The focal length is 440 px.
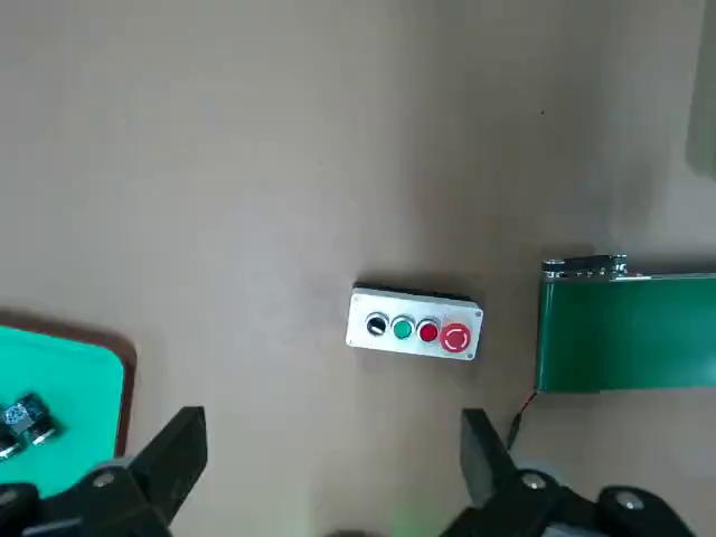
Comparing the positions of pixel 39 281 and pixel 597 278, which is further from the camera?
pixel 39 281

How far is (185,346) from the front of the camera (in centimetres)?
63.3

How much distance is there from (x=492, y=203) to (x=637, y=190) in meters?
0.200

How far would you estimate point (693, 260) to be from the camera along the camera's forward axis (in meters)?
0.612

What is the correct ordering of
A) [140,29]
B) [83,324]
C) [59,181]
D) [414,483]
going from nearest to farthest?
[140,29] < [59,181] < [83,324] < [414,483]

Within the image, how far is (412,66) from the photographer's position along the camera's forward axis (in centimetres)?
55.7

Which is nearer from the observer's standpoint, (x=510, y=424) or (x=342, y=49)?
(x=342, y=49)

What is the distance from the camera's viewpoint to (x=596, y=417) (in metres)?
0.662

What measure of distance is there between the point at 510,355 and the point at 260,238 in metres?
0.400

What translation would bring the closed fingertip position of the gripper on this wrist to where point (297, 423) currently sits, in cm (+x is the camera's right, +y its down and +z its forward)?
(-8.7, 17.6, 50.4)

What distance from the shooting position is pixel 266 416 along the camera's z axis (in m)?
0.657

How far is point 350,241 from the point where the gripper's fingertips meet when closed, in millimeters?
458

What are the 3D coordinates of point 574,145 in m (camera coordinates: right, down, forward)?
(0.288, -0.173, 0.579)

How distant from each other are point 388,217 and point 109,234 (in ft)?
1.274

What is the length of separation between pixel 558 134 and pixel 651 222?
0.601ft

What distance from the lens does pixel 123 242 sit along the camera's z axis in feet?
1.971

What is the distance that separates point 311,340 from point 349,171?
0.807 ft

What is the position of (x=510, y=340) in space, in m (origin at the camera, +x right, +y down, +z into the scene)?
(0.221, 0.097, 0.635)

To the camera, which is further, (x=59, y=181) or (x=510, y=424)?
(x=510, y=424)

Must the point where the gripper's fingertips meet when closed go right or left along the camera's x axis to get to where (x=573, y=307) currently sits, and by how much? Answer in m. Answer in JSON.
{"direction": "right", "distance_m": 0.285}

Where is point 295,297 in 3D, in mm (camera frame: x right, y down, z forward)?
(-91, 32, 619)

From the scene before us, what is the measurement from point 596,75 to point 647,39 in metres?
0.073

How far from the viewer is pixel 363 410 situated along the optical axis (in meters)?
0.656

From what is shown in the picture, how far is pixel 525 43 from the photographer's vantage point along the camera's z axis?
0.552 metres

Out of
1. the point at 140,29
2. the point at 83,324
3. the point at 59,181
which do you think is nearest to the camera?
the point at 140,29

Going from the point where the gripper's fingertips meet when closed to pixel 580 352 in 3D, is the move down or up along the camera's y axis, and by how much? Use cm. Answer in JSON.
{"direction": "down", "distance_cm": 5.3}

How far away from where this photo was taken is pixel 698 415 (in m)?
0.663
